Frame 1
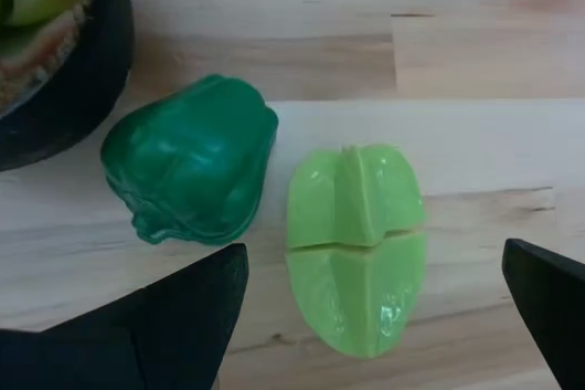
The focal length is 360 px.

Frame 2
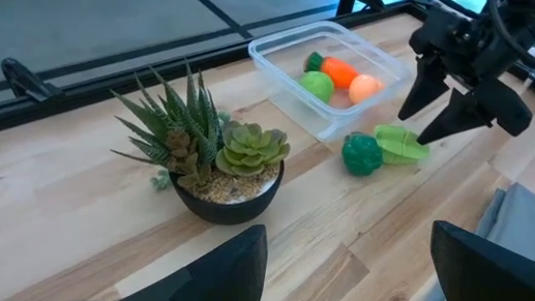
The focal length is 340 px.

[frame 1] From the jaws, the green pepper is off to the left as seen in the photo.
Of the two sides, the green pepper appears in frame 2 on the right.
